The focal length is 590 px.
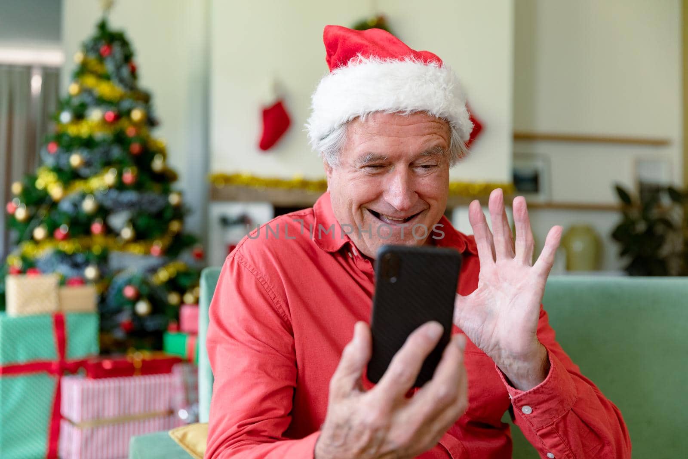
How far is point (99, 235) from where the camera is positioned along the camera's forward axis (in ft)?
9.68

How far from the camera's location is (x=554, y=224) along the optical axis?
484 cm

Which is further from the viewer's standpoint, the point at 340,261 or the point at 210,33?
the point at 210,33

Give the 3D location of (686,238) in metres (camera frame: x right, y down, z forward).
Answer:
(2.60, 0.07, 4.50)

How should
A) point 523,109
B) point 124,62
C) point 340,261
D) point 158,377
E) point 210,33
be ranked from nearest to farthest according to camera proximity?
point 340,261 < point 158,377 < point 124,62 < point 210,33 < point 523,109

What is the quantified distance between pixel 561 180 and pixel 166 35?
3.15 metres

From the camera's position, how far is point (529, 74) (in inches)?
183

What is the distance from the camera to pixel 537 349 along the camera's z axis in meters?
0.87

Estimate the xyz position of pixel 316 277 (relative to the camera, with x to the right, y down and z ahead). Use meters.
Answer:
(-0.05, 0.08, 1.03)

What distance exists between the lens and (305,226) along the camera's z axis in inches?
44.2

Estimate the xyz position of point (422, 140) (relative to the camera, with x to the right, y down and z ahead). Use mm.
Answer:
(132, -149, 1002)

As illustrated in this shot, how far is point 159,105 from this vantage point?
409 cm

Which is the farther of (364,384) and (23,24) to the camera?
(23,24)

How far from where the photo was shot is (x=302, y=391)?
0.94 m

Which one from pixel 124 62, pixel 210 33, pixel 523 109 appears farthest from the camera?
pixel 523 109

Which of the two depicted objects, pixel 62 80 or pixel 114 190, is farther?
pixel 62 80

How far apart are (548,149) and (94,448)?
3768 mm

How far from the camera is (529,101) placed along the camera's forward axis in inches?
183

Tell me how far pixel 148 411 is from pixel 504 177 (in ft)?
9.30

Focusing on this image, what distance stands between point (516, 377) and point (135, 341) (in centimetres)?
248

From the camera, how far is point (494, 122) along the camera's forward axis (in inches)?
165

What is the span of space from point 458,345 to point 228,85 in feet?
11.4

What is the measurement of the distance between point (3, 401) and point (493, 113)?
133 inches
